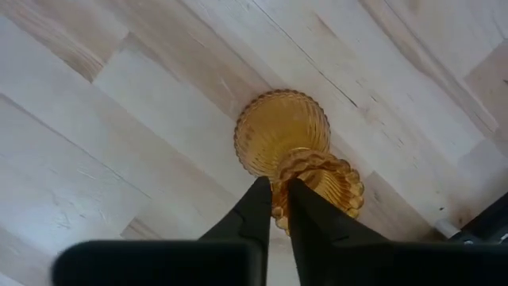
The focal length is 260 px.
fingertip distance (the ribbed amber holder at pixel 282,126) (centimetres): 6.5
